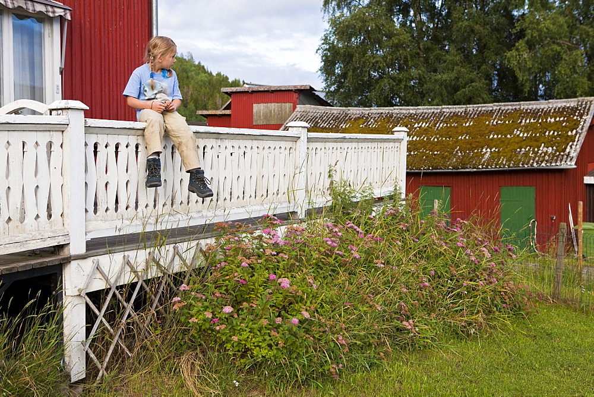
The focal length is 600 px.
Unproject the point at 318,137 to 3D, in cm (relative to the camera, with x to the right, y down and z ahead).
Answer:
(27, -75, 734)

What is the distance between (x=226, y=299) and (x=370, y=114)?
787 inches

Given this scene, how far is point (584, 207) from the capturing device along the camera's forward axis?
20312mm

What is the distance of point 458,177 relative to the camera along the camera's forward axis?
64.5 ft

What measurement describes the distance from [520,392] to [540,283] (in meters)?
4.03

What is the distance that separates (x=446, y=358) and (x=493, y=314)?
135 centimetres

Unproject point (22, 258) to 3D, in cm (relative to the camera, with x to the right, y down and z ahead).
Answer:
(-193, 42, 422)

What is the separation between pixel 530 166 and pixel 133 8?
520 inches

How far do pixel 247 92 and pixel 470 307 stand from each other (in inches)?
1044

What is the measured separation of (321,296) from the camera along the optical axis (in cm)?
494

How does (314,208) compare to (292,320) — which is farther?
(314,208)

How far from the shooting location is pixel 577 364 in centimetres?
555

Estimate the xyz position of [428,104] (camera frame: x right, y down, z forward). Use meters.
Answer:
(7.09, -5.07, 32.25)

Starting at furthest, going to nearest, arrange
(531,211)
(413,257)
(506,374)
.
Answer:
1. (531,211)
2. (413,257)
3. (506,374)

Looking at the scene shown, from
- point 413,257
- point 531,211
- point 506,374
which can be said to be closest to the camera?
point 506,374

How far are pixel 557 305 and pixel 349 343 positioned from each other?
4.13 metres

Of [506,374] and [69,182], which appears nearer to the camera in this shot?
[69,182]

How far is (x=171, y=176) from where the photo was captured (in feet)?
17.4

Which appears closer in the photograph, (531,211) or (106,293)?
(106,293)

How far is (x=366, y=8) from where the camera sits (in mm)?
33438

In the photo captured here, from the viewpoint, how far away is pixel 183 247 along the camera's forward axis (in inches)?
206

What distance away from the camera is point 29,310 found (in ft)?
14.1

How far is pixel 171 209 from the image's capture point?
17.4 ft
